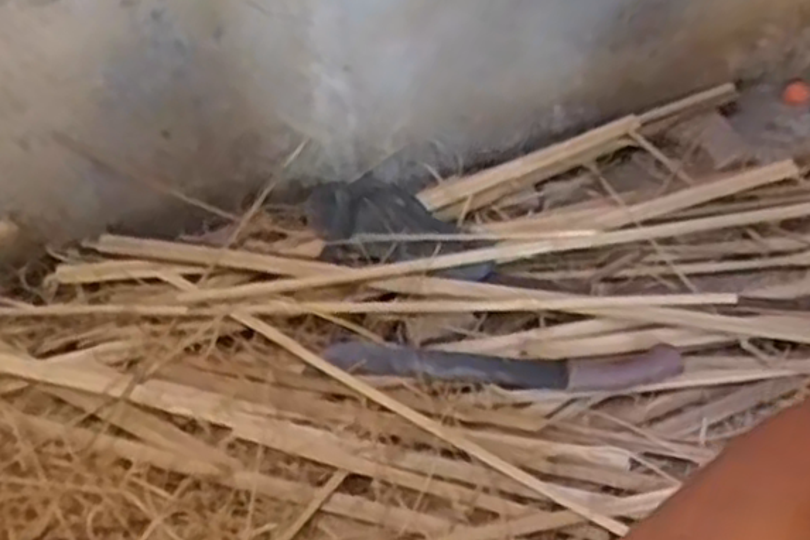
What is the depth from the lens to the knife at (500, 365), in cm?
103.6
